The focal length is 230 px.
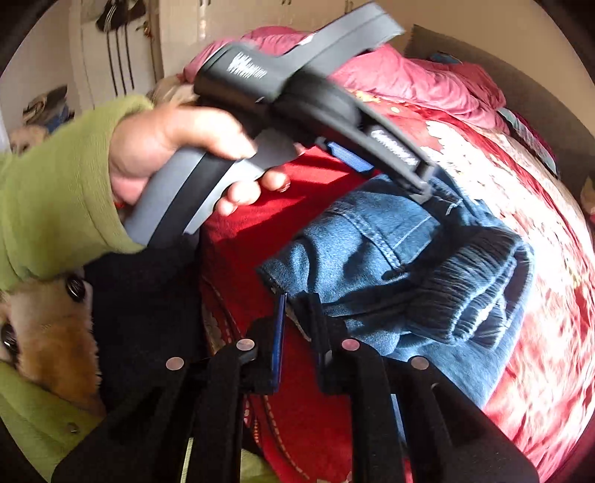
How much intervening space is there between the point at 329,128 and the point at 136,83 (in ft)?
9.22

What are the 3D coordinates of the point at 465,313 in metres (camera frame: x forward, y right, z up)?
(0.089, 0.087, -0.035)

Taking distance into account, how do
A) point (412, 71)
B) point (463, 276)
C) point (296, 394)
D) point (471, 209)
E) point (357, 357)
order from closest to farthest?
1. point (357, 357)
2. point (463, 276)
3. point (296, 394)
4. point (471, 209)
5. point (412, 71)

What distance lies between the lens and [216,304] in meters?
0.20

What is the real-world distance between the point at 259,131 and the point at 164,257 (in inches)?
6.40

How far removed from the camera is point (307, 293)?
12.2cm

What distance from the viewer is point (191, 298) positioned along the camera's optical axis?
0.680 ft

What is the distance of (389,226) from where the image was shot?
134mm

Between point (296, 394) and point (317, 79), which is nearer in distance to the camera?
point (317, 79)

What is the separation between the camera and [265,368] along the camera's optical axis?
0.07 metres

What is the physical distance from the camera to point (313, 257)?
126mm

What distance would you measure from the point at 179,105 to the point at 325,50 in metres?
0.08

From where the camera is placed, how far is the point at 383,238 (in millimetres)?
130

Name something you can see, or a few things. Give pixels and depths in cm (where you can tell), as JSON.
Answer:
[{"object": "green sleeve", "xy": [55, 185]}, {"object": "fur-trimmed green garment", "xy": [44, 327]}, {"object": "jeans", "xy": [372, 237], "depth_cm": 13.1}]

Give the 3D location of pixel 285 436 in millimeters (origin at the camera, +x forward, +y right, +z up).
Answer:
(124, -7, -142)

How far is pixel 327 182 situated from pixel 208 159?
5.08 inches

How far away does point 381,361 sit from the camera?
65mm

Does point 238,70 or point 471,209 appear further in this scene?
point 471,209
